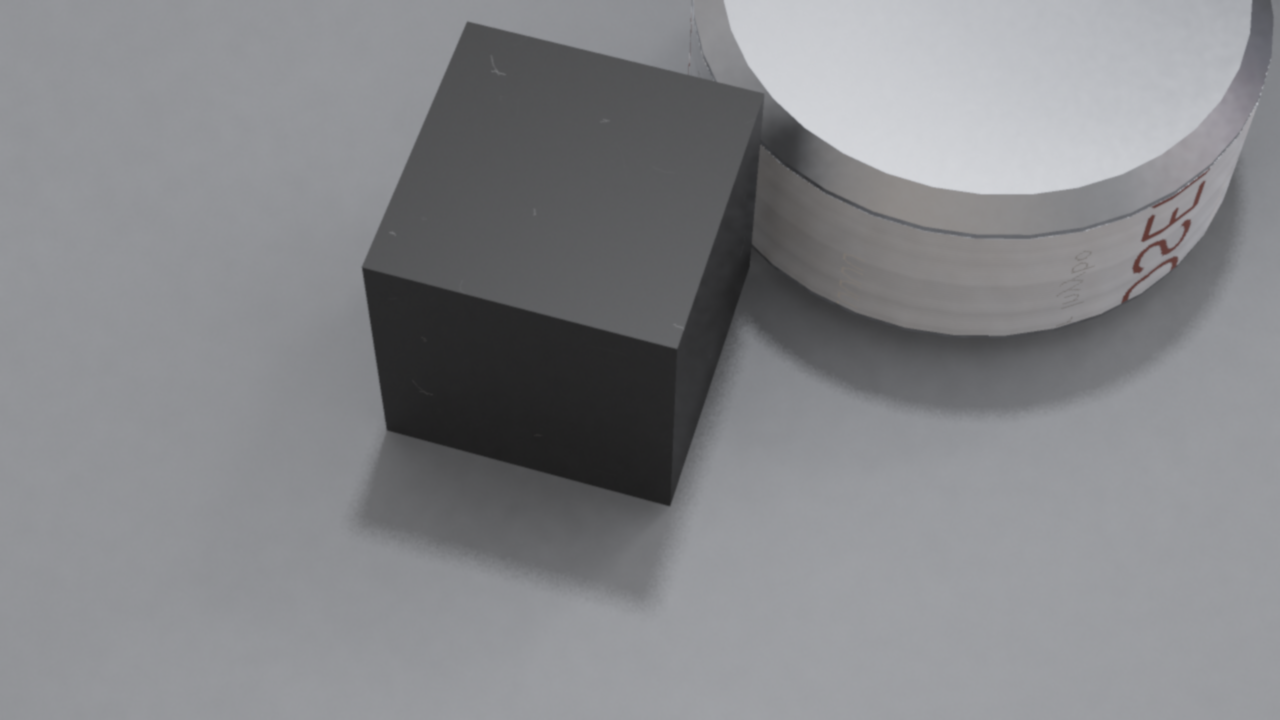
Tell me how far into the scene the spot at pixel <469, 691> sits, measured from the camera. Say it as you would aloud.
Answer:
thirty-four centimetres
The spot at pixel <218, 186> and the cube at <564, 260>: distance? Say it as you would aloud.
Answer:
eight centimetres
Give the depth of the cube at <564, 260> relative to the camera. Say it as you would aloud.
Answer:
thirty-three centimetres
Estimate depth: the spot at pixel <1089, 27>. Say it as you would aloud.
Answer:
thirty-six centimetres
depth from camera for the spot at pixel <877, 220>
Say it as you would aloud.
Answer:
thirty-five centimetres
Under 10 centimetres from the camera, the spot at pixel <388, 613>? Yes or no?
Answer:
no
